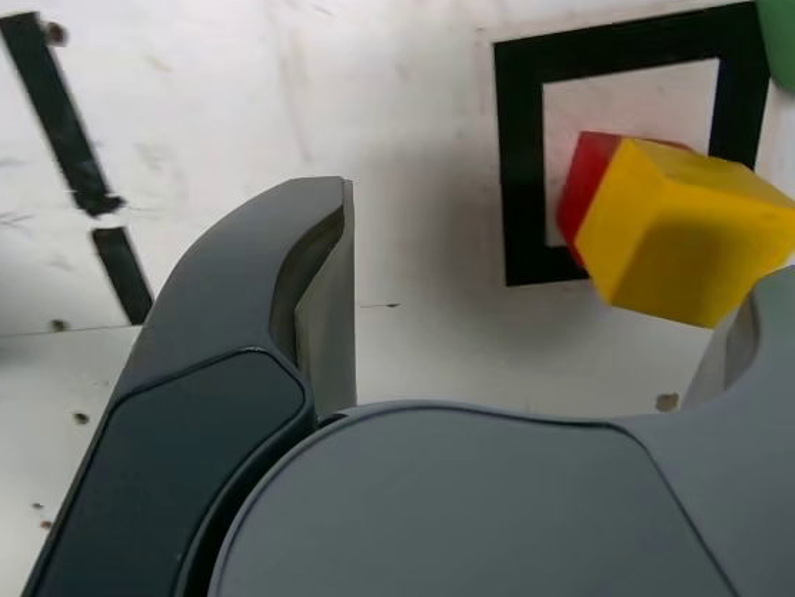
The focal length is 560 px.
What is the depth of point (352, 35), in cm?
20.7
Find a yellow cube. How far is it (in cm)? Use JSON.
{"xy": [681, 232], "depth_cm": 14.8}
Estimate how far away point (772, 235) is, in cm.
14.3
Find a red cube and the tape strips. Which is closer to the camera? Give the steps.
Red cube: pixel (585, 182), depth ≈ 20.5 cm
Tape strips: pixel (52, 109), depth ≈ 23.4 cm
Compare the depths: 20.5 < 23.4
Answer: red cube
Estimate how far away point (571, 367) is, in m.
0.268
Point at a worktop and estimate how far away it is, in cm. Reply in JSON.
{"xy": [308, 55], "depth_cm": 21.2}
